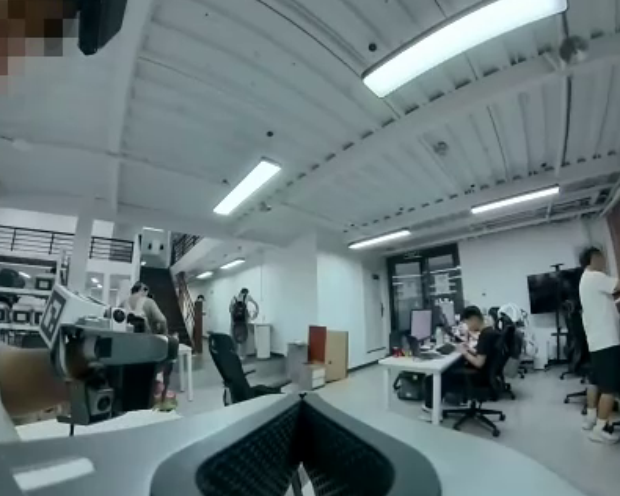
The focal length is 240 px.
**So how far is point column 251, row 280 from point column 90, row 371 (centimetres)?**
Approximately 530.5 centimetres.

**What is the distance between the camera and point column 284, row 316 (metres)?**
Approximately 4.749 metres.

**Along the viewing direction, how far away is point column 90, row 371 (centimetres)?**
Approximately 15.8 centimetres.

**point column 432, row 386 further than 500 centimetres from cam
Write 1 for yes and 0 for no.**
0

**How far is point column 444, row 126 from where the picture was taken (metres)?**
Approximately 2.031 metres.

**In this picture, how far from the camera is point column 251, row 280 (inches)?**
Approximately 209.0 inches.

